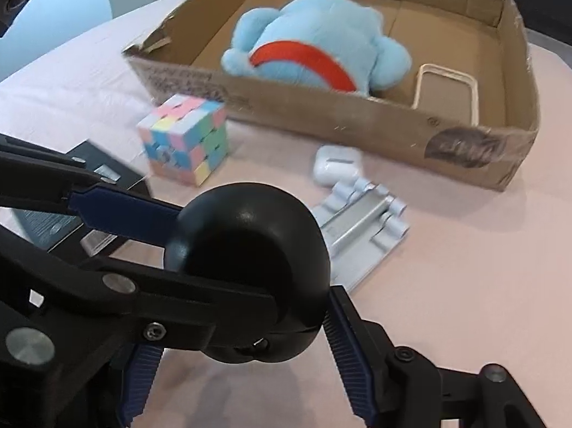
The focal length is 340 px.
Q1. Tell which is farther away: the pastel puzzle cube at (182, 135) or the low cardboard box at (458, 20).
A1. low cardboard box

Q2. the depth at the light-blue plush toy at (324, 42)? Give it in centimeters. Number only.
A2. 25.6

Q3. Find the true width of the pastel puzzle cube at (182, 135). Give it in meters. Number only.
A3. 0.082

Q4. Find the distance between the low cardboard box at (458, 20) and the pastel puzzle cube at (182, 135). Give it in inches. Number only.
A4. 17.6

